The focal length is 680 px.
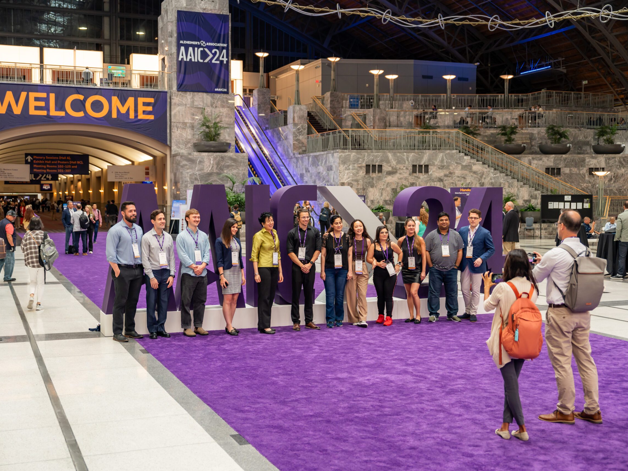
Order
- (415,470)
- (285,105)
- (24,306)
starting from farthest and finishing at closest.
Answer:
(285,105)
(24,306)
(415,470)

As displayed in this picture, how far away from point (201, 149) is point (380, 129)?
8044 mm

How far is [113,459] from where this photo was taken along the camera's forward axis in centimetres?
462

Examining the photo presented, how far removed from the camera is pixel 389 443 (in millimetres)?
5001

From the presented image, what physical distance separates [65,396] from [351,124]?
28.8m

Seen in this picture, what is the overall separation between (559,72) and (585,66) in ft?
10.2

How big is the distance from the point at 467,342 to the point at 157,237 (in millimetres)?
4138

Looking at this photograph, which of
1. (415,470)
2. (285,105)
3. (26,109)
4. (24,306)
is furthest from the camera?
(285,105)

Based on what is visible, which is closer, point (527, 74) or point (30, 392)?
point (30, 392)

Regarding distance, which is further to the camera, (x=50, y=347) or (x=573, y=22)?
(x=573, y=22)

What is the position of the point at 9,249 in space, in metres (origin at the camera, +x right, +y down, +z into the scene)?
(-6.20, 0.28, 13.67)

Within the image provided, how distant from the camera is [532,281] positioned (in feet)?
17.3

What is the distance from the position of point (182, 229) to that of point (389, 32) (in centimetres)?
2847

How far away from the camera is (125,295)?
27.6 ft

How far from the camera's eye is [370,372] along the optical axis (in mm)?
7053

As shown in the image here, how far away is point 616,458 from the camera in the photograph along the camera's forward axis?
187 inches

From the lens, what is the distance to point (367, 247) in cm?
960

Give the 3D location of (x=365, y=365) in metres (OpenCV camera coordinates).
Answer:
(0.56, 1.41, 7.36)

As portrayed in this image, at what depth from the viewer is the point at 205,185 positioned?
369 inches

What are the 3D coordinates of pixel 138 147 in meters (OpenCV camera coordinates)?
(-8.11, -4.06, 31.07)

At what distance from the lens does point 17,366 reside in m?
7.09

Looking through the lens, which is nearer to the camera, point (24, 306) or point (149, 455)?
point (149, 455)

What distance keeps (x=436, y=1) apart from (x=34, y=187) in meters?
41.7
